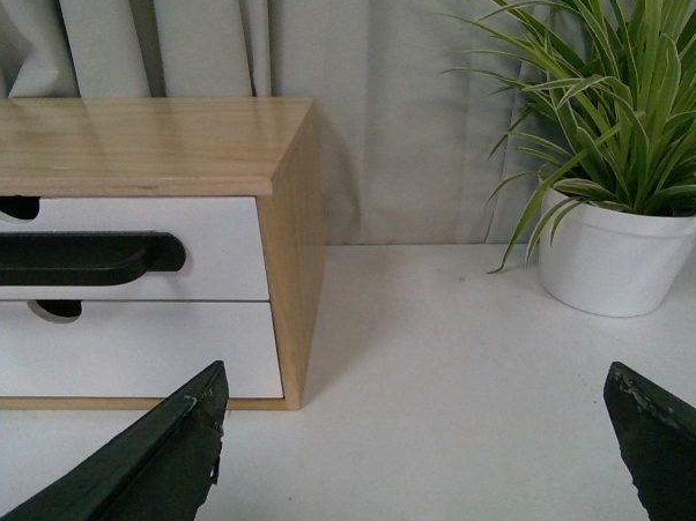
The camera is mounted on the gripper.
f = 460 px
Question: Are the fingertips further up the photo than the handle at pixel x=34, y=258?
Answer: No.

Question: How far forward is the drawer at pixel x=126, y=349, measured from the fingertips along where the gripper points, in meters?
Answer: 0.199 m.

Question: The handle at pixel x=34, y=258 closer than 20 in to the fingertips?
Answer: Yes.

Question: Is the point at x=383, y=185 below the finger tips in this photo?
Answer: No.

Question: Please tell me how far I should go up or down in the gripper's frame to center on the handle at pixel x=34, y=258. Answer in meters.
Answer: Down 0.069 m.

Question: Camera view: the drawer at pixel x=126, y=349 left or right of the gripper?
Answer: Left.

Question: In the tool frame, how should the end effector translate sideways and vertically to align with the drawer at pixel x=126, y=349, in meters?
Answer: Left 0.197 m, down 0.162 m.

